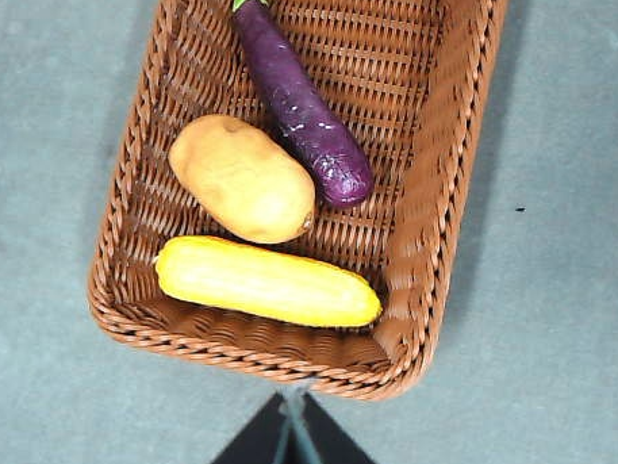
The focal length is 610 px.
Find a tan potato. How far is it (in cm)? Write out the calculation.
Location: (244, 176)
Opposite edges: (183, 128), (304, 232)
Span in pixels = √((304 − 183)² + (232 − 128)²) = 160 px
Physical span ≈ 9.0 cm
Depth = focal length × physical span / span in pixels = 610 × 9.0 / 160 = 34.3 cm
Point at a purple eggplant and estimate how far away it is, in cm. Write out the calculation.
Location: (300, 96)
Opposite edges: (268, 110), (311, 82)
Span in pixels = √((311 − 268)² + (110 − 82)²) = 51 px
Physical span ≈ 3.0 cm
Depth = focal length × physical span / span in pixels = 610 × 3.0 / 51 = 35.9 cm
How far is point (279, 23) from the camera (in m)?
0.40
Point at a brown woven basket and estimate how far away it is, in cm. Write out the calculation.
Location: (440, 168)
Opposite edges: (127, 118), (467, 189)
Span in pixels = √((467 − 127)² + (189 − 118)²) = 347 px
Physical span ≈ 19.4 cm
Depth = focal length × physical span / span in pixels = 610 × 19.4 / 347 = 34.1 cm
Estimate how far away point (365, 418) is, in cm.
37.5
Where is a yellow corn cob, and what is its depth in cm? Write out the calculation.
Location: (268, 283)
Opposite edges: (155, 260), (381, 307)
Span in pixels = √((381 − 155)² + (307 − 260)²) = 231 px
Physical span ≈ 13.2 cm
Depth = focal length × physical span / span in pixels = 610 × 13.2 / 231 = 34.9 cm
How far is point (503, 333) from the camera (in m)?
0.37
